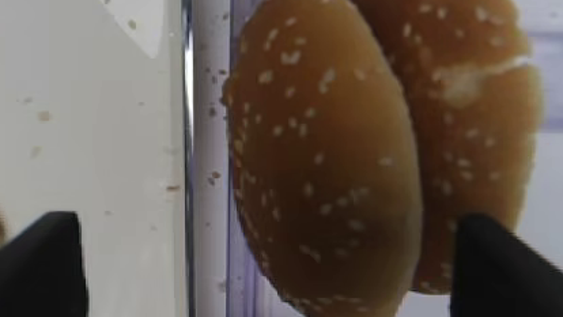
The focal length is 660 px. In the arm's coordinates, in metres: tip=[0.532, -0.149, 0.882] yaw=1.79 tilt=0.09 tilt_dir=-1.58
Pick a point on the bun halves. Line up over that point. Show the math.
Bun halves: pixel (388, 129)
Where the gripper would land: (277, 200)
Error right in the picture ~ 0.022 m
Error up in the picture ~ 0.019 m
Picture right, in the arm's axes = (cos(yaw), sin(yaw)) = (cos(1.79), sin(1.79)) = (-0.217, 0.976)
Picture up, in the arm's axes = (-sin(yaw), cos(yaw)) = (-0.976, -0.217)
Move = error right * picture right + error up * picture up = 0.022 * (-0.217, 0.976) + 0.019 * (-0.976, -0.217) = (-0.023, 0.017) m
Target = tip + move = (0.532, -0.149) + (-0.023, 0.017) = (0.509, -0.132) m
Length of the move = sqrt((-0.023)**2 + 0.017**2) = 0.029 m
Lined up already (within 0.02 m)? 0.029 >= 0.02, so no
